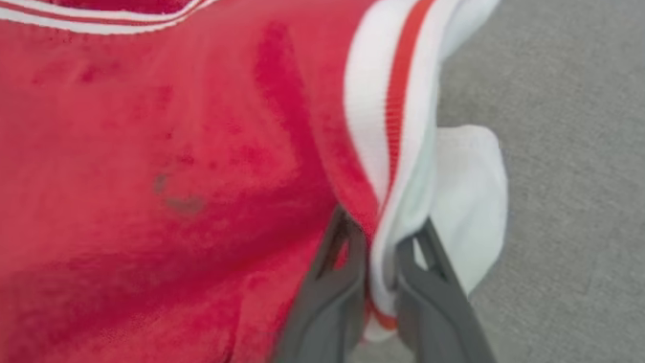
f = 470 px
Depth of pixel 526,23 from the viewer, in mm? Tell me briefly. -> Looking through the camera, pixel 526,23 is about 256 mm away.
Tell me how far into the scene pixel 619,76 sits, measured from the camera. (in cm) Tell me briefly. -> The distance from the camera to pixel 619,76 is 24.6 cm.
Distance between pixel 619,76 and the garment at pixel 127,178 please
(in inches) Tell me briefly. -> From pixel 619,76 to the garment at pixel 127,178 it is 10.0 in.
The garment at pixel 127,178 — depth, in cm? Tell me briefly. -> From the lens, the garment at pixel 127,178 is about 12.8 cm away.
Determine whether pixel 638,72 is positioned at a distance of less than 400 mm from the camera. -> Yep
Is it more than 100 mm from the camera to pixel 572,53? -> Yep
